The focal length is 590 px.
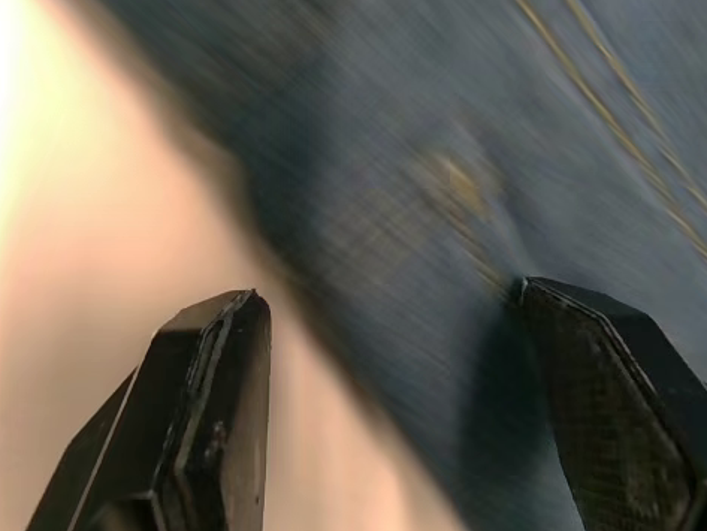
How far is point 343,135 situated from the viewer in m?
0.09

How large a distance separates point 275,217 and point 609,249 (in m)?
0.06

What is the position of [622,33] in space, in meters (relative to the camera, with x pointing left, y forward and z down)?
(-0.047, 0.102, -0.041)

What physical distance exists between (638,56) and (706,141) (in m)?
0.02

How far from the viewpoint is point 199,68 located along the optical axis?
0.09 metres

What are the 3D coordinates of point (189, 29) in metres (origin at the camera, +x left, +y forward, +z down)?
(0.025, 0.089, -0.036)

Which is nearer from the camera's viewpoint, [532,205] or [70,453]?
[70,453]

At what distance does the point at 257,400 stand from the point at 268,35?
53 mm

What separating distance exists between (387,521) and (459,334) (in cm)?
3.2

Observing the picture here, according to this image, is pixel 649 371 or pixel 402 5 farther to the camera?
pixel 402 5

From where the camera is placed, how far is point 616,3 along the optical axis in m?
0.10

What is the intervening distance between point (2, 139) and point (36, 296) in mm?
28

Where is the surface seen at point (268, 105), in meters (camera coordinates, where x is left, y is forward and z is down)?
(0.013, 0.087, -0.024)

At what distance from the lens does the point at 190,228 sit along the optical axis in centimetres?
9.8

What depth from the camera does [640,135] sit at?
10.6 cm

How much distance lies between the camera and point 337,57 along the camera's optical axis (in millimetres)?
86

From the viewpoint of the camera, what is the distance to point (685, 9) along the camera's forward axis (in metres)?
0.11

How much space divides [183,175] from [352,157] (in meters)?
0.03

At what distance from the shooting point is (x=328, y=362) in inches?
3.80

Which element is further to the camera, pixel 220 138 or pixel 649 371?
pixel 220 138

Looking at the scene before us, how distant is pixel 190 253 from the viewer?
0.319 feet
